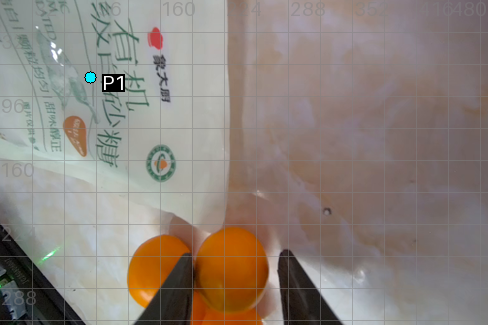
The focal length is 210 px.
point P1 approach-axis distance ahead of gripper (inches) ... 2.6
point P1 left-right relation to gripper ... left
